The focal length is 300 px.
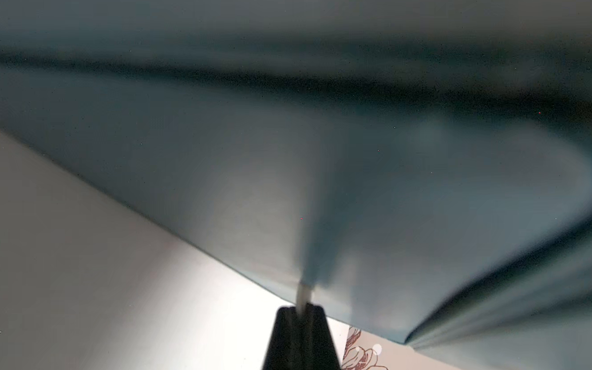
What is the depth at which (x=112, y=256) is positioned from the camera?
7.6 cm

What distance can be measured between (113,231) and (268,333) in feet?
0.45

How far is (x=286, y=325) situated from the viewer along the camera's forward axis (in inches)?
3.46

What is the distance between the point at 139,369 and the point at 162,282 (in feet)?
0.08

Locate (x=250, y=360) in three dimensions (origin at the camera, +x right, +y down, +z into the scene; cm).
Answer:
(-2.4, 8.7, 17.3)

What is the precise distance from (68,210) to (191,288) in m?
0.05

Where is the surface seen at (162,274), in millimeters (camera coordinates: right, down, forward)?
(-40, 24, 94)

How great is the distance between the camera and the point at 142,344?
0.09 metres

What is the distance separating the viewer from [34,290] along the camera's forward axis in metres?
0.06

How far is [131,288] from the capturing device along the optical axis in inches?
3.32

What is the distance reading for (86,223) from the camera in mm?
68

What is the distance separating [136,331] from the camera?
90 mm

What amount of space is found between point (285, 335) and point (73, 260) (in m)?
0.05

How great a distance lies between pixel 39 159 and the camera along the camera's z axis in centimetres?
5.7

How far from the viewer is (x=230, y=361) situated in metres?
0.15

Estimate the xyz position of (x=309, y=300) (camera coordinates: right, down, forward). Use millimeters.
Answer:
(5, 37, 109)

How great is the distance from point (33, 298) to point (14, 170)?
0.080 ft
